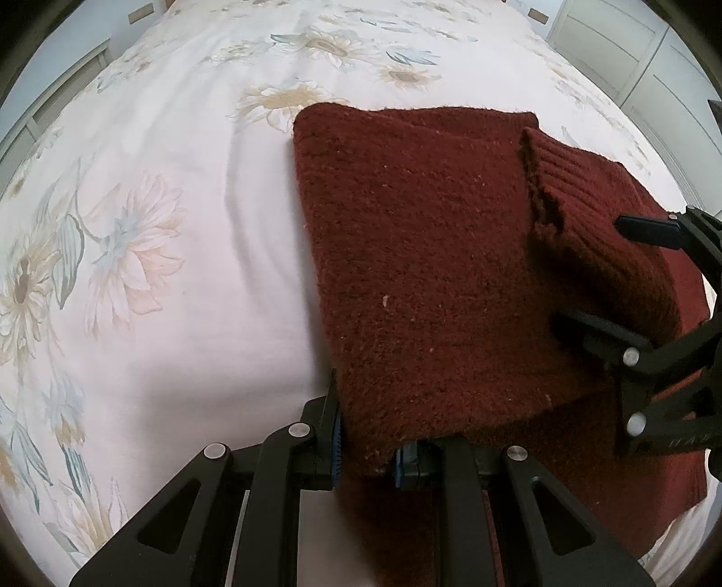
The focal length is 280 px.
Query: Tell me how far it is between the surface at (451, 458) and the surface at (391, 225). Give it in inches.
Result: 3.2
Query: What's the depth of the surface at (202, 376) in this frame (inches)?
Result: 3.6
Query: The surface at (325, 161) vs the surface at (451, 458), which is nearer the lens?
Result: surface at (451, 458)
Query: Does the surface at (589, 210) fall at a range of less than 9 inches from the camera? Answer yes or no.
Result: Yes
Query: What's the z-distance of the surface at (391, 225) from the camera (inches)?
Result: 4.0
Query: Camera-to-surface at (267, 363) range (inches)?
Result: 3.8
